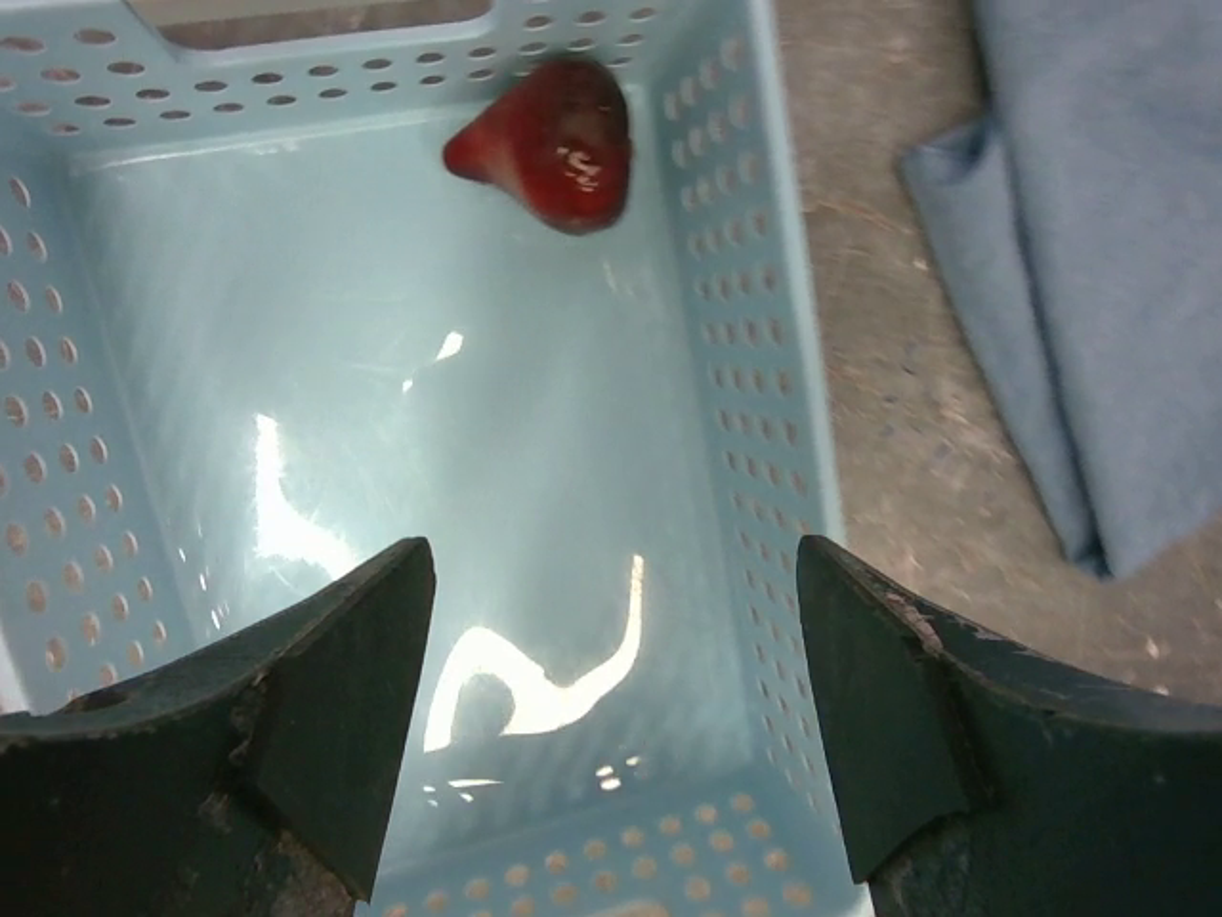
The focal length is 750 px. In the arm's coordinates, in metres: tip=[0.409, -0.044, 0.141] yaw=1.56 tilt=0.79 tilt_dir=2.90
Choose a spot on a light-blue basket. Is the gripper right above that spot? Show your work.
Light-blue basket: pixel (294, 348)
Going straight down, the gripper lands at: (537, 474)
Gap right in the picture ≈ -0.078 m
Gap up in the picture ≈ 0.044 m
Picture right, in the arm's axes = (cos(yaw), sin(yaw)) = (cos(1.56), sin(1.56)) = (0.011, 1.000)
Picture up, in the arm's axes = (-sin(yaw), cos(yaw)) = (-1.000, 0.011)
Move = gap right * picture right + gap up * picture up = -0.078 * (0.011, 1.000) + 0.044 * (-1.000, 0.011) = (-0.045, -0.078) m
New position = tip + move = (0.409, -0.044) + (-0.045, -0.078) = (0.364, -0.122) m
Distance to move = sqrt((-0.045)^2 + (-0.078)^2) = 0.090 m
Lined up (within 0.02 m)? 0.090 >= 0.02, so no
